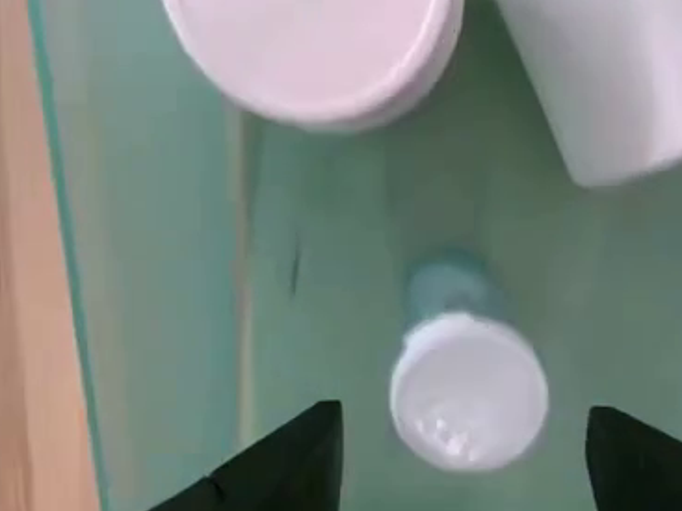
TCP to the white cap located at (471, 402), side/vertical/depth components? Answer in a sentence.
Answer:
Measured from the fingertips in the gripper frame, the white cap located at (471, 402) lies 0.2 cm to the left, 1.2 cm up and 1.0 cm back.
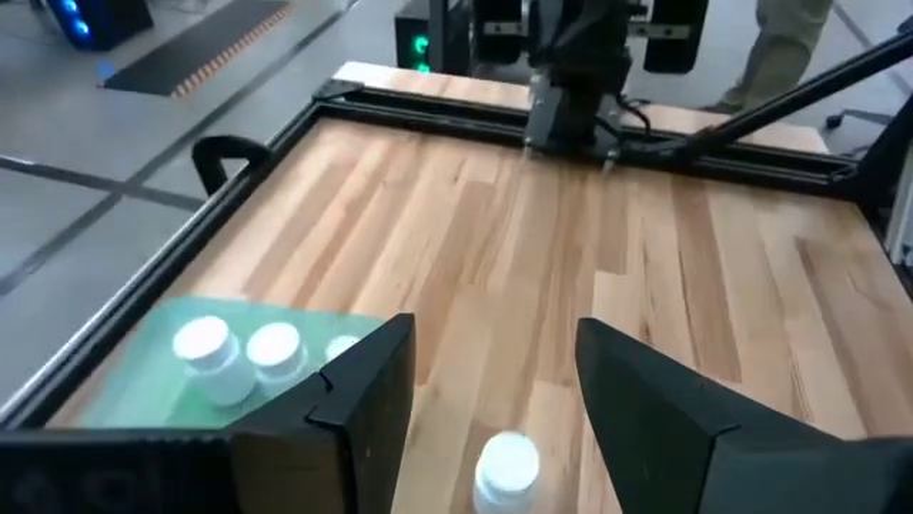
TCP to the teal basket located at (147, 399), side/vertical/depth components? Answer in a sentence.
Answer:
Measured from the fingertips in the gripper frame, the teal basket located at (147, 399) lies 26.8 cm to the left, 17.9 cm down and 21.7 cm forward.
